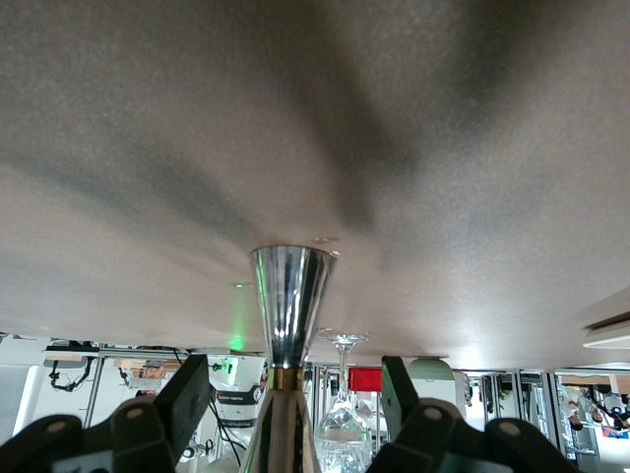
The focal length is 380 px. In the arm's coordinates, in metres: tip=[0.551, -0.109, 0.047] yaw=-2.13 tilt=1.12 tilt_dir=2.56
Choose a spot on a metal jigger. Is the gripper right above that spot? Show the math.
Metal jigger: pixel (291, 273)
Going straight down, the gripper lands at: (299, 263)
Offset right in the picture ~ -0.002 m
Offset up in the picture ~ 0.020 m (measured in the arm's xy plane; from this camera angle, the point appears below the landing spot)
Picture right, in the arm's axes = (cos(yaw), sin(yaw)) = (cos(-2.13), sin(-2.13)) = (-0.531, -0.848)
Picture up, in the arm's axes = (-sin(yaw), cos(yaw)) = (0.848, -0.531)
Move = offset right * picture right + offset up * picture up = -0.002 * (-0.531, -0.848) + 0.020 * (0.848, -0.531) = (0.018, -0.009) m
Goal = tip + move = (0.551, -0.109) + (0.018, -0.009) = (0.569, -0.118) m
Distance to move = sqrt(0.018**2 + (-0.009)**2) = 0.02012 m
Lined up (within 0.02 m)? 0.02012 >= 0.02, so no
